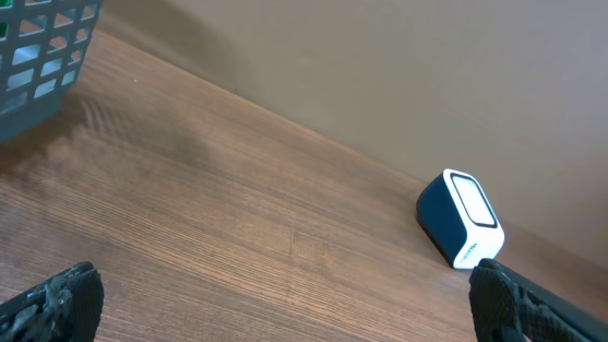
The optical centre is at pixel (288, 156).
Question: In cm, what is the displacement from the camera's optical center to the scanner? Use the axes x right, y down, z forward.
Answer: (23.1, 8.4, 46.7)

